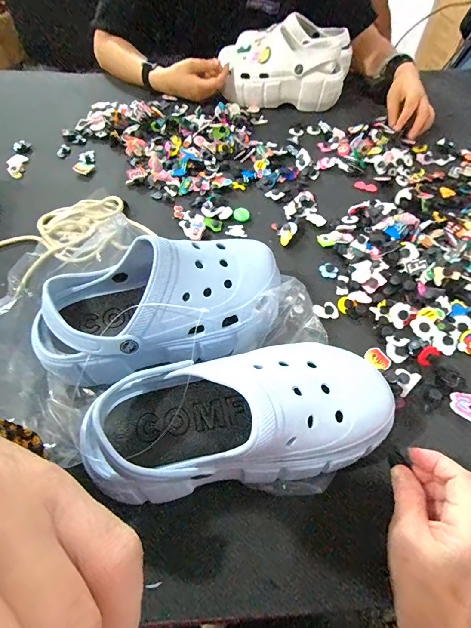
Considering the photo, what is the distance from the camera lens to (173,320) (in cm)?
31.7

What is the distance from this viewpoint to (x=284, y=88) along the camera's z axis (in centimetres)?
65.9

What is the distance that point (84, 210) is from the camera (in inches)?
19.52

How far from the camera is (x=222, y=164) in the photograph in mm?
577

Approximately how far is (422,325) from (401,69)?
562 mm

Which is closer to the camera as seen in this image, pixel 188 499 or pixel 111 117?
pixel 188 499

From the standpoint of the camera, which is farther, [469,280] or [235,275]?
[469,280]

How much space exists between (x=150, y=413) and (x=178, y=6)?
3.056 ft

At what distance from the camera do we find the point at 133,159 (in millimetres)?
582

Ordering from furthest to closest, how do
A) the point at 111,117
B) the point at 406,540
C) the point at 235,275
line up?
1. the point at 111,117
2. the point at 235,275
3. the point at 406,540

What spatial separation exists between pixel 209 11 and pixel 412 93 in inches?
20.04

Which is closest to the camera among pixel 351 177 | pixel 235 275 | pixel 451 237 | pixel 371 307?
pixel 235 275

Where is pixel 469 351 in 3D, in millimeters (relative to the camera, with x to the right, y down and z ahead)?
(267, 42, 384)

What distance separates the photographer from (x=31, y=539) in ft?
0.272

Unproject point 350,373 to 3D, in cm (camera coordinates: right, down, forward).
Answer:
(9.7, 5.0, 28.2)

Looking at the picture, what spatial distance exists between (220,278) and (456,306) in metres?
0.290

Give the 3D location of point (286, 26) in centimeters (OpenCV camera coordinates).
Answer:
(10.2, -57.6, 66.5)

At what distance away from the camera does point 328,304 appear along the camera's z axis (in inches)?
16.16

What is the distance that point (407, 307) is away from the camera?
1.297 ft

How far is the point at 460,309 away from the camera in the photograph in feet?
1.327

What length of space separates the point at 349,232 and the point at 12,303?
16.95 inches

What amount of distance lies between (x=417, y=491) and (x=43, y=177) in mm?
687

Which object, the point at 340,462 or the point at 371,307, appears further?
the point at 371,307
